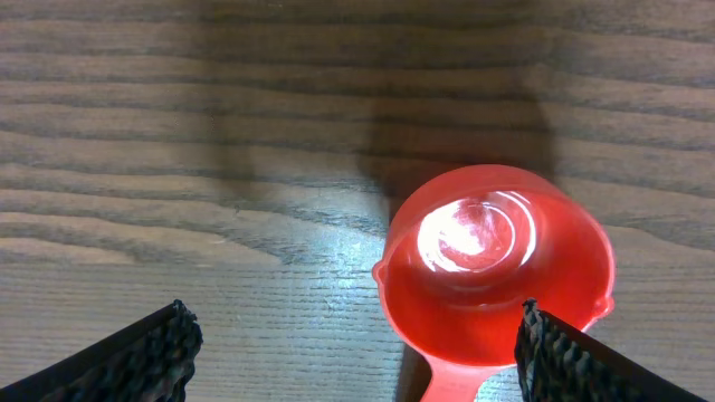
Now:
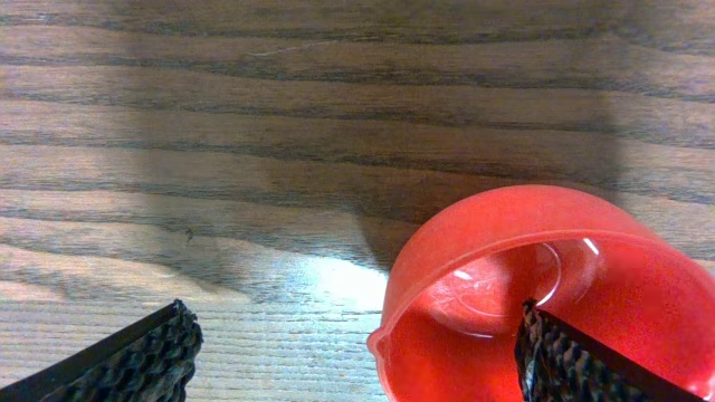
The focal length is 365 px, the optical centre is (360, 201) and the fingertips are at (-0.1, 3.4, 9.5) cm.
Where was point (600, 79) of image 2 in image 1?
[536, 94]
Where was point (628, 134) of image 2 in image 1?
[559, 133]
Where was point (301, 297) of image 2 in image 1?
[320, 259]
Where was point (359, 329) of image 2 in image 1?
[366, 285]
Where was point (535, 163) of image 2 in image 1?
[494, 154]
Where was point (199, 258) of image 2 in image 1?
[243, 228]
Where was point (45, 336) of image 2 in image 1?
[117, 293]
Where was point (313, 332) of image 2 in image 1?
[329, 288]
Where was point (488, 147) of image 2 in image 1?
[460, 142]
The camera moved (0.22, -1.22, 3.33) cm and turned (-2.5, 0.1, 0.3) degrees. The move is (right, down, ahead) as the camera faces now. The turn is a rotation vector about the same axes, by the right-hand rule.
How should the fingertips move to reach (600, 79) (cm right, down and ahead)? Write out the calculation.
In image 1: (536, 94)
Lens distortion: small
Corrected for the turn = (536, 94) rotated by (2.5, -0.1, -0.3) degrees = (537, 76)
Disparity in x = 537 - 600 = -63 px
Pixels from centre = 537 - 360 = 177 px
Depth = (focal length * move right - pixels from centre * move ahead) / disparity = (365 * 0.22 - 177 * 3.33) / (-63) = (80.3 - 589.41) / (-63) = -509.11 / (-63) = 8.1 cm
Right of the camera = (x - centre x) * depth / focal length = (600 - 360) * 8.1 / 365 = 5.3 cm
Down from the camera = (y - centre y) * depth / focal length = (79 - 201) * 8.1 / 365 = -2.7 cm
Offset = (right, down, depth) - fingertips = (5.3, -2.7, 8.1) - (-0.1, 3.4, 9.5) = (5.4, -6.1, -1.4) cm
Would closing now pinch that exact spot? no
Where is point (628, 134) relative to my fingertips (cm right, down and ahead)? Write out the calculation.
In image 1: (559, 133)
Lens distortion: small
Corrected for the turn = (559, 133) rotated by (2.5, -0.1, -0.3) degrees = (560, 115)
Disparity in x = 560 - 628 = -68 px
Pixels from centre = 560 - 360 = 200 px
Depth = (focal length * move right - pixels from centre * move ahead) / disparity = (365 * 0.22 - 200 * 3.33) / (-68) = (80.3 - 666) / (-68) = -585.7 / (-68) = 8.6 cm
Right of the camera = (x - centre x) * depth / focal length = (628 - 360) * 8.6 / 365 = 6.3 cm
Down from the camera = (y - centre y) * depth / focal length = (134 - 201) * 8.6 / 365 = -1.6 cm
Offset = (right, down, depth) - fingertips = (6.3, -1.6, 8.6) - (-0.1, 3.4, 9.5) = (6.4, -5.0, -0.9) cm
Would closing now pinch that exact spot? no
